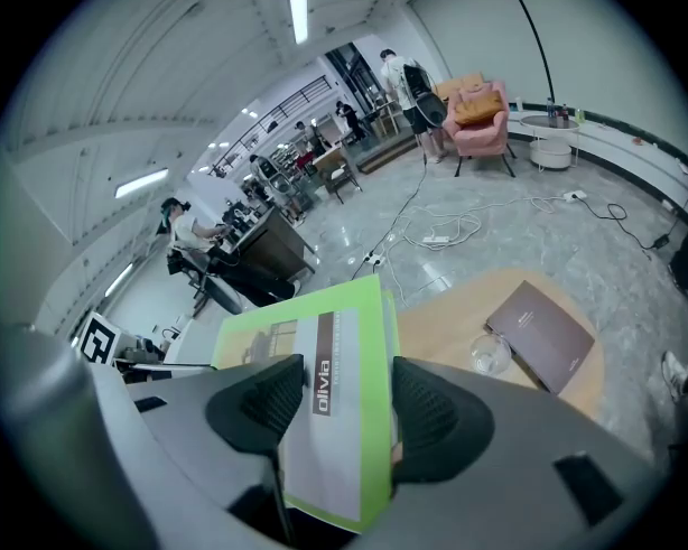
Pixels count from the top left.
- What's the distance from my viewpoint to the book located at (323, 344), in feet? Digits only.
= 0.3
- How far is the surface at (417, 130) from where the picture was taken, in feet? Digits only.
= 5.7
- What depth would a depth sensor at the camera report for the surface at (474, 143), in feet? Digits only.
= 3.8
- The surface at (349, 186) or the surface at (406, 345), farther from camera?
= surface at (349, 186)
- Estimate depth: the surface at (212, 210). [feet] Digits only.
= 11.3
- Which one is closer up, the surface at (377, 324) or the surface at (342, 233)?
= surface at (377, 324)
